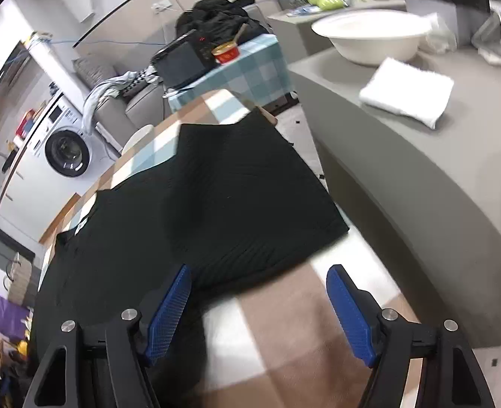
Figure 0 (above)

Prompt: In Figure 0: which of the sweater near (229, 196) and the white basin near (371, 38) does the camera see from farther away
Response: The sweater

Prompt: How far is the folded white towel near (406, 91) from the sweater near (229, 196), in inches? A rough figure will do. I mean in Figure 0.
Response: ~8 inches

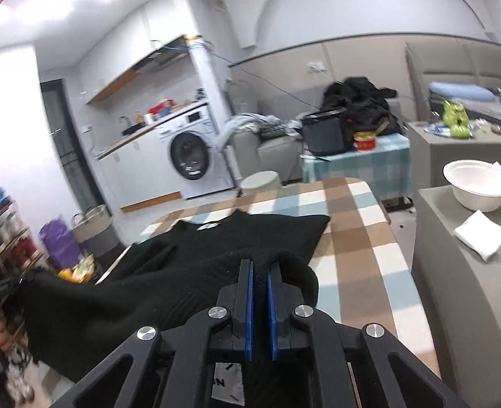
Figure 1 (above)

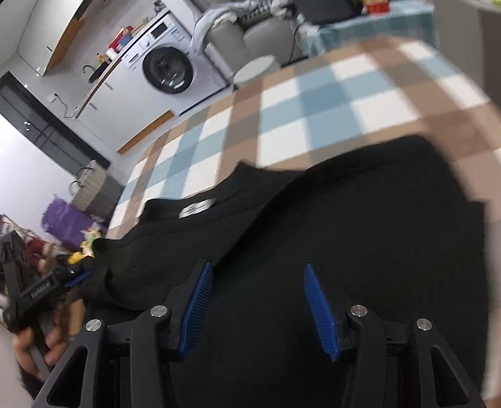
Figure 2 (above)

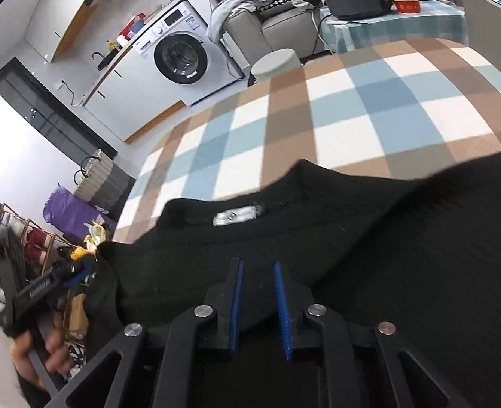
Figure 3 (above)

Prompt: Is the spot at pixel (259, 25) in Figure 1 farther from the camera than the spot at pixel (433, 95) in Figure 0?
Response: Yes

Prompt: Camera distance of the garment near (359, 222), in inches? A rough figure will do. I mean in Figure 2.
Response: ~7 inches

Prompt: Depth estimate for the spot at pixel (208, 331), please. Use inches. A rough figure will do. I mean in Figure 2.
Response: ~7 inches

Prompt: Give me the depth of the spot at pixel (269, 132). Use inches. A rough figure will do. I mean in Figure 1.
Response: ~82 inches

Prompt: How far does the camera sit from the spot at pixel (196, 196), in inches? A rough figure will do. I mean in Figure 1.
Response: ~104 inches

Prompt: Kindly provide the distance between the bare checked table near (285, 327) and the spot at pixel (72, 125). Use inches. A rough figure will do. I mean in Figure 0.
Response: ~91 inches

